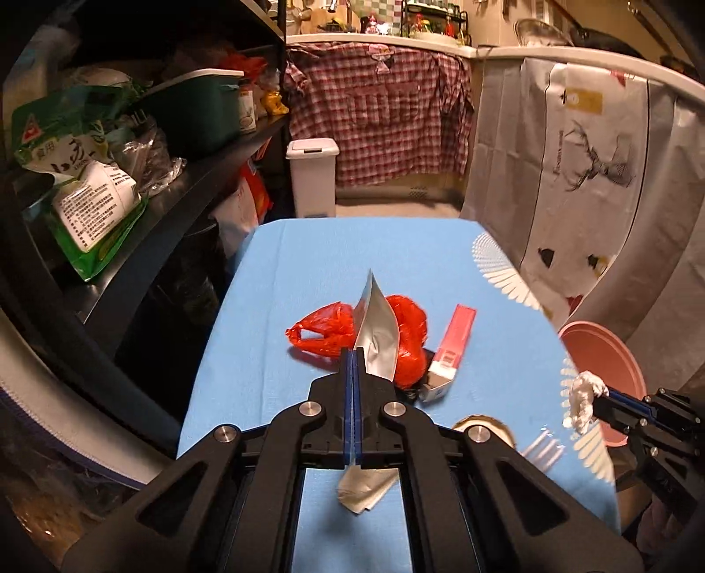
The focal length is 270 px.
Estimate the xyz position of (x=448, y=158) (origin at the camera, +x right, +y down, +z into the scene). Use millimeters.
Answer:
(447, -605, 1120)

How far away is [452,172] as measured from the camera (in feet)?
3.857

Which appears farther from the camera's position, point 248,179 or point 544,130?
point 248,179

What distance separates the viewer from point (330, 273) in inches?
15.88

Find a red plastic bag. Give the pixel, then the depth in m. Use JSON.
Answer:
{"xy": [326, 329], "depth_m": 0.278}

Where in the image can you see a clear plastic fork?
(542,449)

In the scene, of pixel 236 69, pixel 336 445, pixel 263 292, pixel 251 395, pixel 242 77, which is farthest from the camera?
pixel 236 69

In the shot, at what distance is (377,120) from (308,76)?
355 millimetres

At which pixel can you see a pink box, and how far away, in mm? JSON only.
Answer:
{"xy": [451, 347], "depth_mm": 264}

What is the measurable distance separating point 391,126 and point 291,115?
43.8 centimetres

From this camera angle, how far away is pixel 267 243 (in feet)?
1.511

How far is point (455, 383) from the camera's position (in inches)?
10.56

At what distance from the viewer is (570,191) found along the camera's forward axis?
0.483 m

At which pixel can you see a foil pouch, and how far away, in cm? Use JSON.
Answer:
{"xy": [375, 326], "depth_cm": 14.2}

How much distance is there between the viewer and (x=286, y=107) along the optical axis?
2.991ft

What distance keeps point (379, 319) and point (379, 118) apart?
114.0cm

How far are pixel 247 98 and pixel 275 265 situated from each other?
46.6 cm

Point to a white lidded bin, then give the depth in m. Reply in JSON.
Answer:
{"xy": [311, 176], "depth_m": 0.954}

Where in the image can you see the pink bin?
(604, 352)

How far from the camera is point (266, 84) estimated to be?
826mm

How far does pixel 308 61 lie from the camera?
80.4 centimetres

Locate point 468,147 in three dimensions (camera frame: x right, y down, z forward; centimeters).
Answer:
(53.2, -64.7, 105.7)

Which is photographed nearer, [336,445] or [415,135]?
[336,445]
